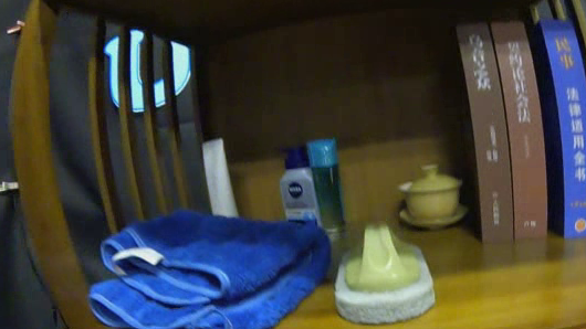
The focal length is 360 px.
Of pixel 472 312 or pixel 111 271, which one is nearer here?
pixel 472 312

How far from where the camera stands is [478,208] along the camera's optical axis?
0.345 metres

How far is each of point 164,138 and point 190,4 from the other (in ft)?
0.673

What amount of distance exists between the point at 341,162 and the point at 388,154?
0.234 feet

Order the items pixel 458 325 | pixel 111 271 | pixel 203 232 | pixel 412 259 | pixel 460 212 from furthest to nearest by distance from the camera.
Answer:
pixel 460 212, pixel 203 232, pixel 111 271, pixel 412 259, pixel 458 325

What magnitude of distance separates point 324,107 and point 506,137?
282mm

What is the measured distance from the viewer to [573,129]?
280 mm

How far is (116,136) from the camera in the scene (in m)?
0.386

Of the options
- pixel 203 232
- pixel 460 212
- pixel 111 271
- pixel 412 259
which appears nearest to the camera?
pixel 412 259

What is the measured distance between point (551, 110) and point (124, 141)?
1.521 ft

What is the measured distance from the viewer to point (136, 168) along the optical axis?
0.403 metres

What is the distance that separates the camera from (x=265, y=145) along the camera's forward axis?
1.854 feet

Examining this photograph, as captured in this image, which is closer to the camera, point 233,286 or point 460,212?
point 233,286

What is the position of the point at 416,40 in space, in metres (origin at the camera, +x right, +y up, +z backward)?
(0.172, 0.224, -0.499)

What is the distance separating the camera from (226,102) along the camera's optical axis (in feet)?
1.913

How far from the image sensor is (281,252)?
0.939ft

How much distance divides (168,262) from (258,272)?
0.085m

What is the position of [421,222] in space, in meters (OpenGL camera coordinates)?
(0.154, -0.078, -0.410)

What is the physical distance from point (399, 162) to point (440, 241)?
178 mm

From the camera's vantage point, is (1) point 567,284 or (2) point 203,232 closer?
(1) point 567,284

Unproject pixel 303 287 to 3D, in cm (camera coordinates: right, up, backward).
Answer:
(0.6, -11.5, -28.1)

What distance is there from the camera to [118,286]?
27.0 cm

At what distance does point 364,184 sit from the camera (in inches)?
20.67
